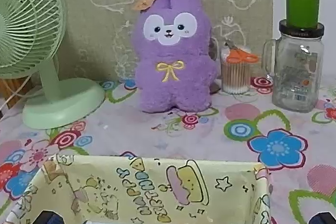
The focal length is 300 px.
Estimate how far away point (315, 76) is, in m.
0.435
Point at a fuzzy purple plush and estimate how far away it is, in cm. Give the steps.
Pixel: (173, 49)
Opposite edges: (136, 53), (209, 47)
Size in pixels = √((209 - 136)² + (53 - 47)²) = 73 px
Actual size ≈ 12.4 cm
Distance from the camera = focal length · actual size / size in pixels = 300 · 12.4 / 73 = 51.0 cm
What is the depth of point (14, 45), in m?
0.373
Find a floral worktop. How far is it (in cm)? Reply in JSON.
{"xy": [334, 147], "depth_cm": 38.9}
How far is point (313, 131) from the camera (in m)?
0.423
